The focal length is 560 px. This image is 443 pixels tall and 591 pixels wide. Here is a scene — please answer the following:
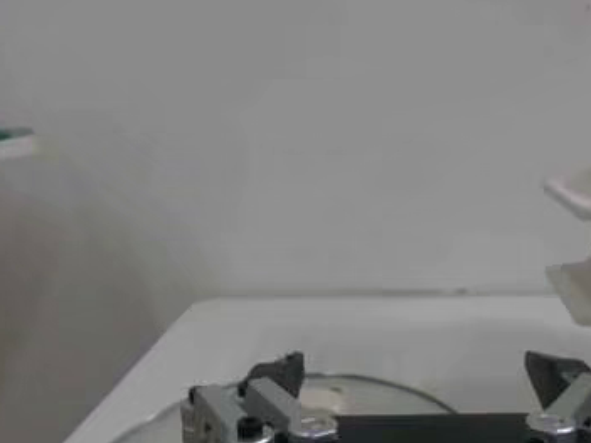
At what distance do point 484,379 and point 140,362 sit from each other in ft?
1.068

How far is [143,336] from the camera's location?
75.0 centimetres

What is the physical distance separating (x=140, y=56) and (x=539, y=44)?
442 millimetres

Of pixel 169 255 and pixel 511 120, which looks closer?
pixel 511 120

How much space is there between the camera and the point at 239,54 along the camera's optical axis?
2.084ft

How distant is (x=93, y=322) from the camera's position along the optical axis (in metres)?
0.759

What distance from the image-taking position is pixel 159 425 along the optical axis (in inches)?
17.53

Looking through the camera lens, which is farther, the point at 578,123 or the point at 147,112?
the point at 147,112

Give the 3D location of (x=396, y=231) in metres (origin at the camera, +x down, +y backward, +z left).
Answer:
(0.012, -0.650, -0.121)

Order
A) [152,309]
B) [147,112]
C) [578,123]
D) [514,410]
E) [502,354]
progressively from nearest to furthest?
[514,410]
[502,354]
[578,123]
[147,112]
[152,309]

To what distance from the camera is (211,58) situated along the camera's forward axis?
0.642m

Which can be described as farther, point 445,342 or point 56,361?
point 56,361

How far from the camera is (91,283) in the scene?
2.445ft

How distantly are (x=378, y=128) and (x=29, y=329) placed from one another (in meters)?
0.523

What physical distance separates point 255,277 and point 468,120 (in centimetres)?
31.8

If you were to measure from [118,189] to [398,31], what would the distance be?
377mm

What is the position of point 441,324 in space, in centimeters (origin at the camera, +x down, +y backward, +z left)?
(11.0, -57.4, -15.7)

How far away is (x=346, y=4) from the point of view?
0.598 m

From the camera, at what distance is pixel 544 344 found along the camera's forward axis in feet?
1.661

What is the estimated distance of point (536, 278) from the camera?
630mm

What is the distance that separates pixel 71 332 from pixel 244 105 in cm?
37.9

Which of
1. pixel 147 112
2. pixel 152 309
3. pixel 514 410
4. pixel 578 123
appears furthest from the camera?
pixel 152 309

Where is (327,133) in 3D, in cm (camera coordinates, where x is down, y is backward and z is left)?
(-10.0, -63.8, -3.9)
